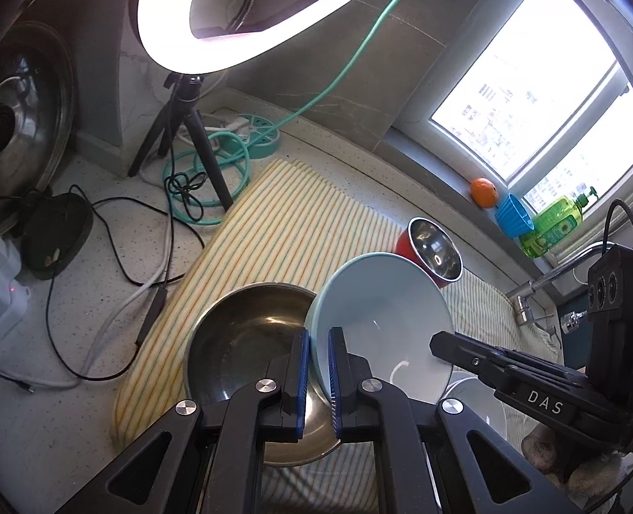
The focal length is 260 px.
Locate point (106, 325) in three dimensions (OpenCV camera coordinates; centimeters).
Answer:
(-21.3, 6.7, 19.3)

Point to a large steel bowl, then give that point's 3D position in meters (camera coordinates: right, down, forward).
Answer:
[242, 350], at (-0.061, 0.077, 0.200)

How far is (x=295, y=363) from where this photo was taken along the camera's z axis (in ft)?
0.30

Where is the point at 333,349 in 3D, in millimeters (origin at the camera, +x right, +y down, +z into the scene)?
(7, 37, 99)

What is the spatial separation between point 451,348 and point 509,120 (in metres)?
0.63

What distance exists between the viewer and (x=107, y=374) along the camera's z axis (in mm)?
186

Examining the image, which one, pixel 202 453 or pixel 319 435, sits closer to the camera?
pixel 202 453

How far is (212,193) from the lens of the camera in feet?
1.18

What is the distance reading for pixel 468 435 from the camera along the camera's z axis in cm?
5.1

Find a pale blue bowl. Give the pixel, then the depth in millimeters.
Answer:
[383,325], 175 millimeters

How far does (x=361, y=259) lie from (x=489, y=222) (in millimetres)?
542

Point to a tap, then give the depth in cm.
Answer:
(531, 291), 42.4 cm

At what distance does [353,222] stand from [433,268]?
5.78 inches

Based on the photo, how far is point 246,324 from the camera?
208 millimetres

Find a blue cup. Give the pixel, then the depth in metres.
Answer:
(512, 217), 0.488 metres

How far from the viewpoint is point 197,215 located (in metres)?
0.33

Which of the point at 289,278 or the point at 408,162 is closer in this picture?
the point at 289,278

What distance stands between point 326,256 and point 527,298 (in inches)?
18.86

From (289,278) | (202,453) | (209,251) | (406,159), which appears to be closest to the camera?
(202,453)

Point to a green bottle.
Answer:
[554, 227]

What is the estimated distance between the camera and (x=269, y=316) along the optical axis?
0.22m

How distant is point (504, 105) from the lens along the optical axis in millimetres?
422

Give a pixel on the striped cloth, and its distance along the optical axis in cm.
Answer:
(289, 240), 32.5 cm
